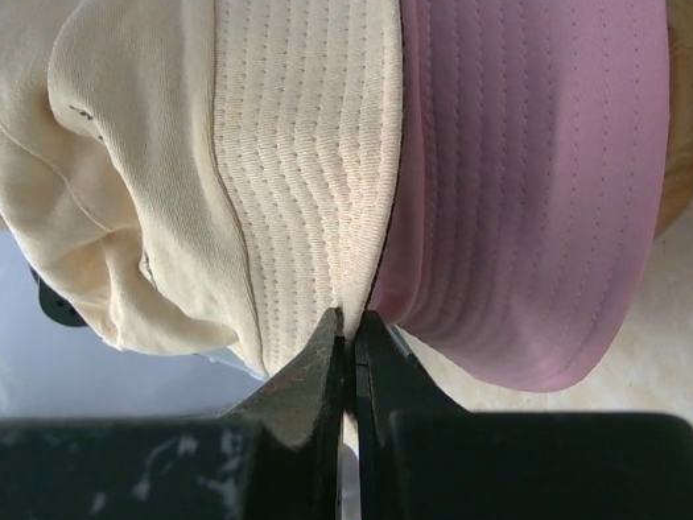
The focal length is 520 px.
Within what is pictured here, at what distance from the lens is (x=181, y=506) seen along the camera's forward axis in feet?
0.10

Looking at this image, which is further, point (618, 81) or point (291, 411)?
point (618, 81)

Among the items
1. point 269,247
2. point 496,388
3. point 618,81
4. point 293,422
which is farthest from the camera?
point 496,388

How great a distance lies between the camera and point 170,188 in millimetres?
150

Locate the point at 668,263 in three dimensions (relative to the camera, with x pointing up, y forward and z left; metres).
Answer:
(-0.002, 0.238, -0.154)

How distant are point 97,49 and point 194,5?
3.1 centimetres

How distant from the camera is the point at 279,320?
0.16m

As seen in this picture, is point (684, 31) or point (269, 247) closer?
point (269, 247)

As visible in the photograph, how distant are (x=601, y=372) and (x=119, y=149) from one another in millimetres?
273

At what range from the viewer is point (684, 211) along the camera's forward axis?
0.744ft

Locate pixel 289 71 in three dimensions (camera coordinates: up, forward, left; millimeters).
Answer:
(49, 134, 15)

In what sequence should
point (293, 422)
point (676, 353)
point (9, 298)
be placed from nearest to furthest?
point (293, 422) → point (676, 353) → point (9, 298)

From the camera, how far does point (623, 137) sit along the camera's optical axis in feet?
0.42

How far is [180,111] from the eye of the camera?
0.477ft

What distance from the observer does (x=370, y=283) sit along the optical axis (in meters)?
0.13

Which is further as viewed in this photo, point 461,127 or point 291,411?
point 461,127

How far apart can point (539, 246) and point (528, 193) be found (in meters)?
0.02

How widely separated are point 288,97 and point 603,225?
92 mm

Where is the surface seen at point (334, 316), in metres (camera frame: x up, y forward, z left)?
(-0.014, 0.131, 0.003)

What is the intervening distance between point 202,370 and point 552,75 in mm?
900

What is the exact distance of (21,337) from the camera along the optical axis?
844 millimetres

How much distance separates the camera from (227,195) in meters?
0.15

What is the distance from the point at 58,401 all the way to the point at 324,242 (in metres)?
0.92
